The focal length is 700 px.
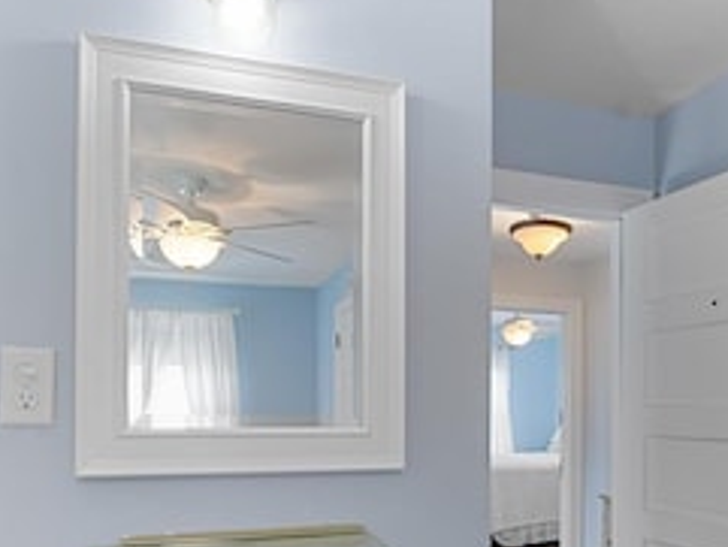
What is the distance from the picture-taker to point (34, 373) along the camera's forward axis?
1.08 m

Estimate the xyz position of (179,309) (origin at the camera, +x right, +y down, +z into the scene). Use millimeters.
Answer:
(-304, 76, 1176)

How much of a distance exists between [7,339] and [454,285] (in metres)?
0.76

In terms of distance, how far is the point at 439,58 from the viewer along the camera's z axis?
1.40 metres

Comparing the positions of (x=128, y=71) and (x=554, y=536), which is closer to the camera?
(x=128, y=71)

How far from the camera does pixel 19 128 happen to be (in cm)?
116

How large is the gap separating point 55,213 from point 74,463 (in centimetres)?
39

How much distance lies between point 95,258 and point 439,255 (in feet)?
1.95

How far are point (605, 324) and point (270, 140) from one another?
4.14 metres

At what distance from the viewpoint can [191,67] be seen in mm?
1242

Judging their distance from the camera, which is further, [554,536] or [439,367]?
[554,536]

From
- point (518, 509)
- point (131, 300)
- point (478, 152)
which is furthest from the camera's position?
point (518, 509)

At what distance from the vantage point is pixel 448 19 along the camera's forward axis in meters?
1.42

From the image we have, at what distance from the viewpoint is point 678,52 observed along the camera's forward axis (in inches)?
88.0

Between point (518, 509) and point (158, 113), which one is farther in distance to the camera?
point (518, 509)

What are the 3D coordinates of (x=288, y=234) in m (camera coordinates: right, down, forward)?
(-0.13, -0.05, 1.29)

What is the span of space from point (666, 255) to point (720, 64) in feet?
1.91

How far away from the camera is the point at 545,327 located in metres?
7.60

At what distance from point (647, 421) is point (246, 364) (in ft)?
5.28

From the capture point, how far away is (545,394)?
26.5 feet

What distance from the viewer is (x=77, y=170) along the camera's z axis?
1156 mm

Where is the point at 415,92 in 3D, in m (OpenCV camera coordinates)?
(0.10, -0.31, 1.37)

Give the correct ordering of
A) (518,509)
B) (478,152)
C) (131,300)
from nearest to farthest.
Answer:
(131,300)
(478,152)
(518,509)
